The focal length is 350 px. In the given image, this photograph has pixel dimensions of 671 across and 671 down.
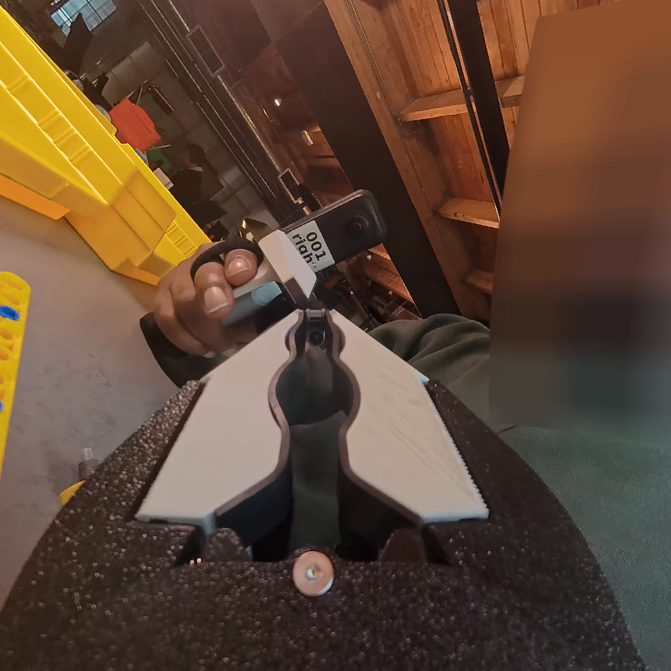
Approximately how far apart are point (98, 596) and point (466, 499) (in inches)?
2.48

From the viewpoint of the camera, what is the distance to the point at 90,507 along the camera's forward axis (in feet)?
0.201

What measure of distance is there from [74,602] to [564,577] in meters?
0.075

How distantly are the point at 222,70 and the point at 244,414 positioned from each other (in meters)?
6.019

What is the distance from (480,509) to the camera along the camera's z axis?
0.213ft

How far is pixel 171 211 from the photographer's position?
391 mm

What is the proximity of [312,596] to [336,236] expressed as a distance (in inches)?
10.65

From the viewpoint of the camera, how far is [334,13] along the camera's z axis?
11.318 feet

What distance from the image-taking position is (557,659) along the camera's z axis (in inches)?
1.71

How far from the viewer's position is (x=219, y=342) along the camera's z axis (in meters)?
0.243

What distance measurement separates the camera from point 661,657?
17.3cm

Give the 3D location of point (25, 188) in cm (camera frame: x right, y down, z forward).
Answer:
(-25.7, -12.1, 28.6)

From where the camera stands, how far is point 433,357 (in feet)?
1.214

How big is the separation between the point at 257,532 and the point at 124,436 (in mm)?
180

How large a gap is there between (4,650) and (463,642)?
0.200 ft

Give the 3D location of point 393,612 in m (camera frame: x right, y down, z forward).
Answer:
(0.008, 0.038, 0.047)

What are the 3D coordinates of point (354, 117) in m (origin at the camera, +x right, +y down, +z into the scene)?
(0.191, -2.339, 3.914)

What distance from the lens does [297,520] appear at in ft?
0.917
